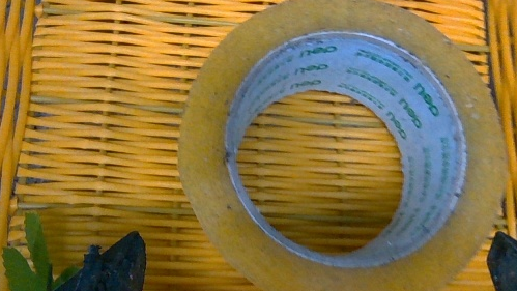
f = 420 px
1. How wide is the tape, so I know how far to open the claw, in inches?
4.2 in.
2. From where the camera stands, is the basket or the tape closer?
The tape.
